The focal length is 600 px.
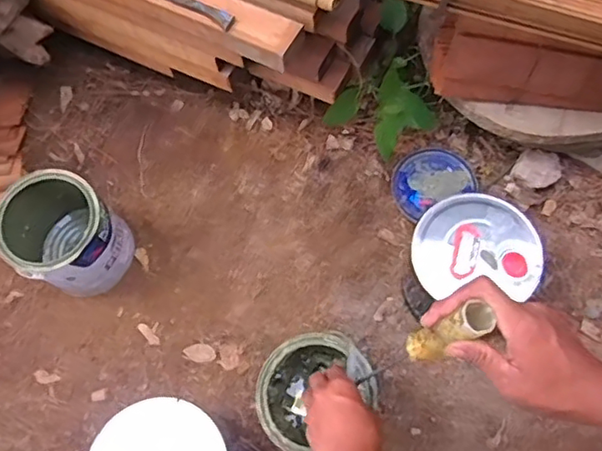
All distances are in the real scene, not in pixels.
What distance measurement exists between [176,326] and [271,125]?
1.355 feet

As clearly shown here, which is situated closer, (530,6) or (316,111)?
(530,6)

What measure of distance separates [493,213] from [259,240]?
1.377ft

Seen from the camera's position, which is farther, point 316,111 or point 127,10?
point 316,111

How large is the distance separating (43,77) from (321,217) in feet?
2.086

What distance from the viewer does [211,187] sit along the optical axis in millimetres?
1140

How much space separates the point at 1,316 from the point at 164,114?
473 millimetres

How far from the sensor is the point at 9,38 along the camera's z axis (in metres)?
1.089

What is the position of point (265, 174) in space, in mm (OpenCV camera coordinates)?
(-67, -99, 1145)

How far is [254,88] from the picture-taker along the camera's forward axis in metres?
1.174

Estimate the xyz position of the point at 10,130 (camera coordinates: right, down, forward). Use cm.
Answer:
(-56.3, -18.5, 116.2)

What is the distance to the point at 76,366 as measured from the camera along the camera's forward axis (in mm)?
1031

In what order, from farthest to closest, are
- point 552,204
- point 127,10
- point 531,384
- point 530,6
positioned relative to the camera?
point 552,204 > point 127,10 > point 530,6 > point 531,384

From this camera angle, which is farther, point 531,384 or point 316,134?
point 316,134

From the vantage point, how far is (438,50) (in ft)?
3.164

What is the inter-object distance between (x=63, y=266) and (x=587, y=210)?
35.74 inches

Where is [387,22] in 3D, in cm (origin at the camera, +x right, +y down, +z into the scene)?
(16.2, -37.9, 110.7)

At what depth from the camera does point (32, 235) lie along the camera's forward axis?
3.291 ft

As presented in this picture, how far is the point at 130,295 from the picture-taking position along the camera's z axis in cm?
107.1

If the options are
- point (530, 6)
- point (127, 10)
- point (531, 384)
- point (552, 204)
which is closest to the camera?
point (531, 384)

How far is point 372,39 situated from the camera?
1.092 metres

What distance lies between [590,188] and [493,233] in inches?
12.97

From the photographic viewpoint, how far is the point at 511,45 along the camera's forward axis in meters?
0.903
